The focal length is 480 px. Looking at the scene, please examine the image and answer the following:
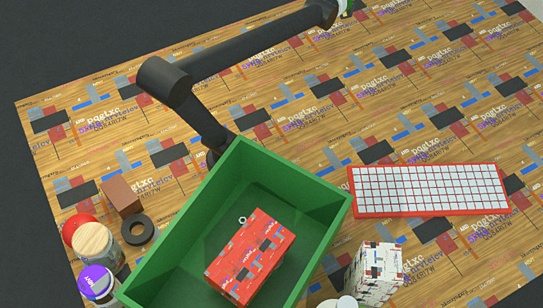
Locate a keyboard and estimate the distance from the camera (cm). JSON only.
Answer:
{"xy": [427, 190], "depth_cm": 109.7}

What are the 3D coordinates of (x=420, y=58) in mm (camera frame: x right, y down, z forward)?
(407, -262, 1320)

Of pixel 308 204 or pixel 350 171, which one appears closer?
pixel 308 204

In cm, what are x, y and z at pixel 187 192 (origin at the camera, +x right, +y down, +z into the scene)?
(-19.0, 8.7, 109.0)

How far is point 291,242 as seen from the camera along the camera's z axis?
933mm

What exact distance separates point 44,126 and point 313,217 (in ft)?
2.230

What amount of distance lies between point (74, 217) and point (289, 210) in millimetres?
449

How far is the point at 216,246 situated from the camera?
102.5 cm

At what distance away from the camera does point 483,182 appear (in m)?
1.112

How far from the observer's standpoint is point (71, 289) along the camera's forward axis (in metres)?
1.757

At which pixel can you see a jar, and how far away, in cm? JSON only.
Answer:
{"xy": [98, 247], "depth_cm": 87.9}

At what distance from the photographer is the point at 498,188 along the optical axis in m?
1.106

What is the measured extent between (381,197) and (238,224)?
0.326m

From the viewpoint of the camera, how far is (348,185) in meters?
1.115

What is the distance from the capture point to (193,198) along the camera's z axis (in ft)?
2.944

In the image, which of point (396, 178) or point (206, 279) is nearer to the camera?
point (206, 279)

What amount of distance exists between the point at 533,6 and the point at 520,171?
566 mm

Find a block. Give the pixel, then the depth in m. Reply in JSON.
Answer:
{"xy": [121, 196], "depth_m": 1.013}

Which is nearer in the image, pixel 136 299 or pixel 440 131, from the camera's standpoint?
pixel 136 299

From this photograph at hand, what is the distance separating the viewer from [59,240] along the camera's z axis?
184.7 centimetres
